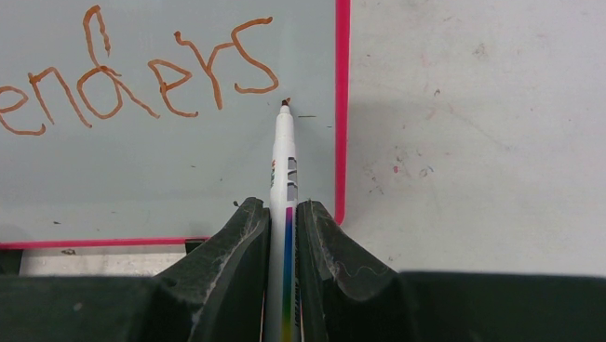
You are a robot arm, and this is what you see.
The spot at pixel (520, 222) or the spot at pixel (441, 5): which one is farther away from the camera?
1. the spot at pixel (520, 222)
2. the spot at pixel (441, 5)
2.
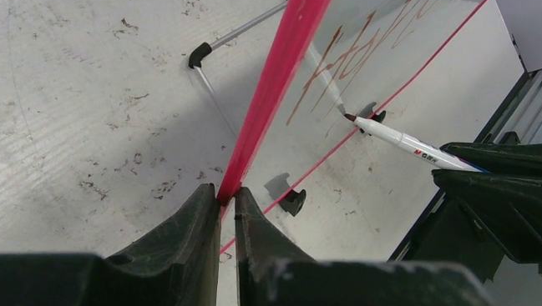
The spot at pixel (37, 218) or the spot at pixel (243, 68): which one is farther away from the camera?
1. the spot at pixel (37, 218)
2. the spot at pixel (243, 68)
2.
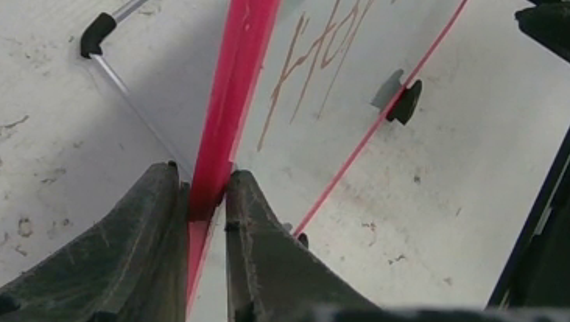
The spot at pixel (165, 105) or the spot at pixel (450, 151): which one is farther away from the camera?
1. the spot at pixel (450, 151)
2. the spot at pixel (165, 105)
1.
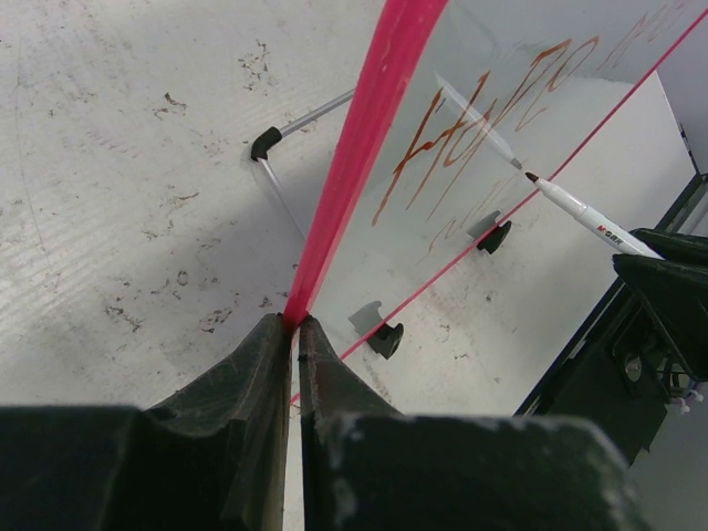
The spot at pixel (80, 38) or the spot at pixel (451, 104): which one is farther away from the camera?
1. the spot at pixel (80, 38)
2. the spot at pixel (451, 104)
1.
